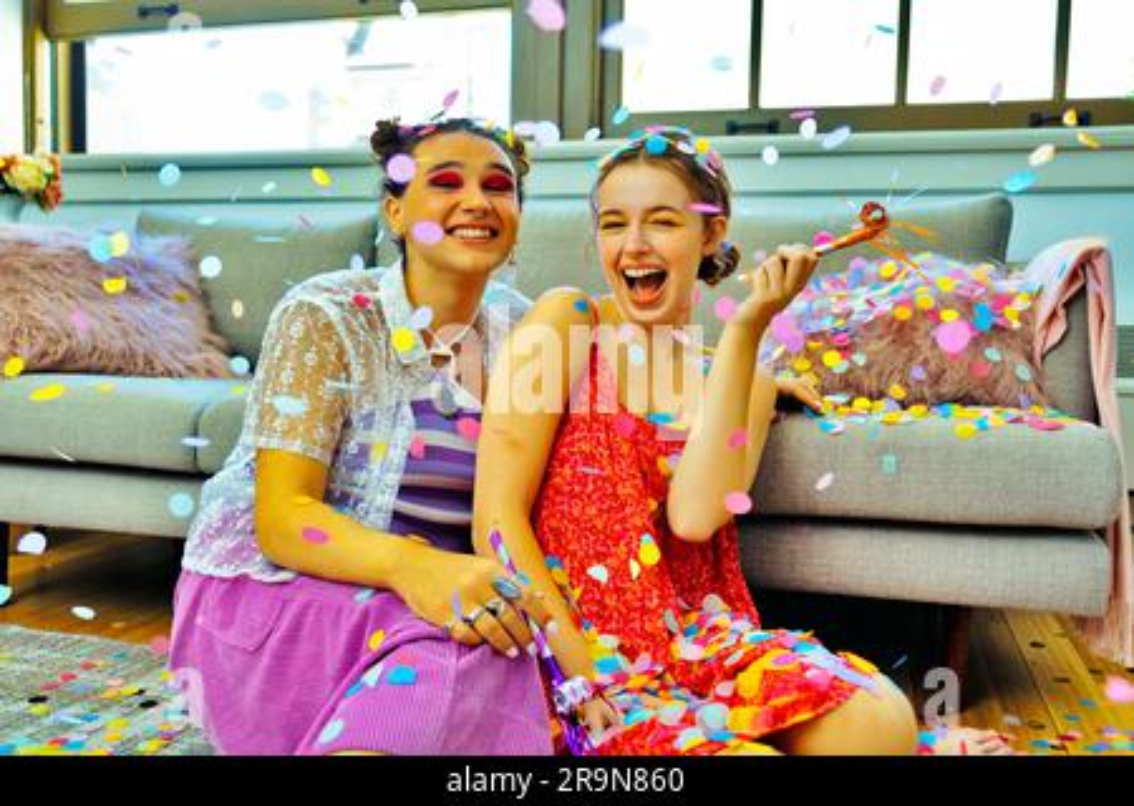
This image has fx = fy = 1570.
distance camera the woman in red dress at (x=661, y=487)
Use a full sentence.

The woman in red dress at (x=661, y=487) is at a depth of 1.96 metres.

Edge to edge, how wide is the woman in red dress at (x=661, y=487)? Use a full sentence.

The real-world width of the woman in red dress at (x=661, y=487) is close to 0.44 metres.

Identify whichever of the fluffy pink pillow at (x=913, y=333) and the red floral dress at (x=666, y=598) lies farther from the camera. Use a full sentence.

Out of the fluffy pink pillow at (x=913, y=333) and the red floral dress at (x=666, y=598), the one further from the camera is the fluffy pink pillow.

